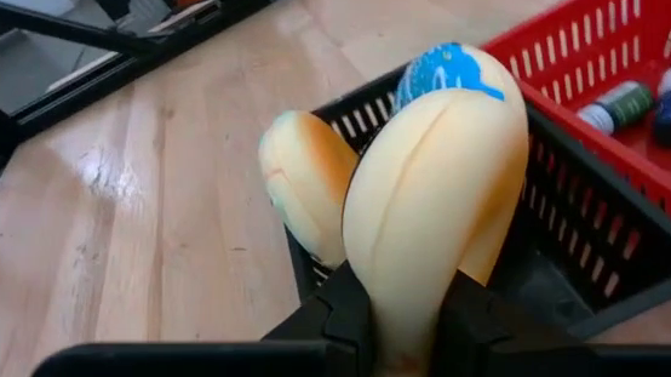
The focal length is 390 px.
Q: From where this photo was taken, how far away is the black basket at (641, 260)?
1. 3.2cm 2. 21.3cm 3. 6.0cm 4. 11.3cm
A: 4.
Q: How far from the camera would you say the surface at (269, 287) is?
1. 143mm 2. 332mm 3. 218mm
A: 3.
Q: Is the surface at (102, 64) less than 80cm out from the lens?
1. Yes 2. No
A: 1.
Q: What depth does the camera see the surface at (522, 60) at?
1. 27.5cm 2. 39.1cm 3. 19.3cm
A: 3.
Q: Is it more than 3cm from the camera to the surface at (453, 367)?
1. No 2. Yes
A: 2.
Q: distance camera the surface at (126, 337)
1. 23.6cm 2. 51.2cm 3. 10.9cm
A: 1.
